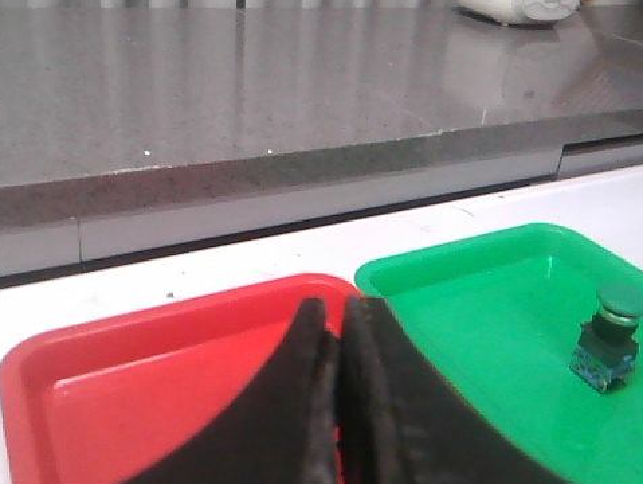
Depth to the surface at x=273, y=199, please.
65.9 cm.

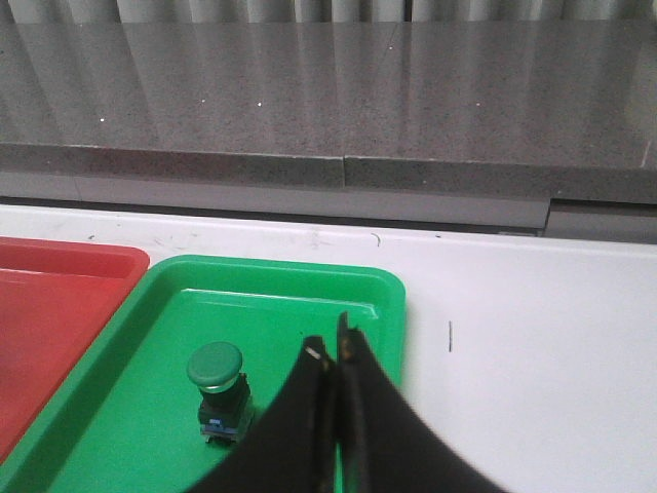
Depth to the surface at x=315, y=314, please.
48.9 cm.

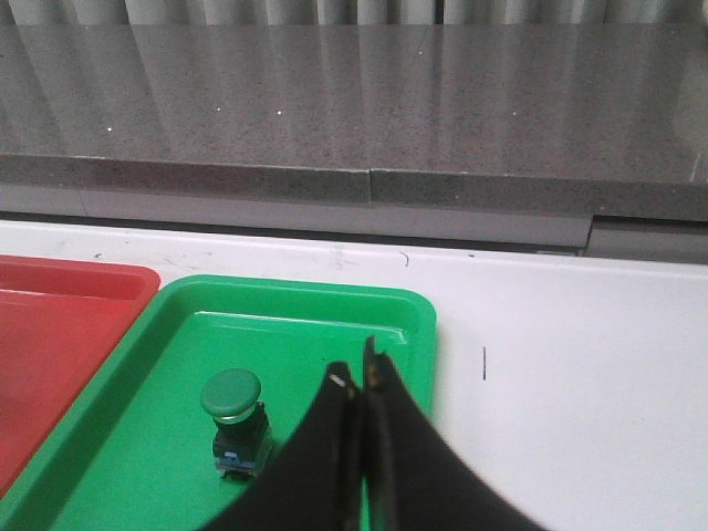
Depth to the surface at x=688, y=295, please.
51.8 cm.

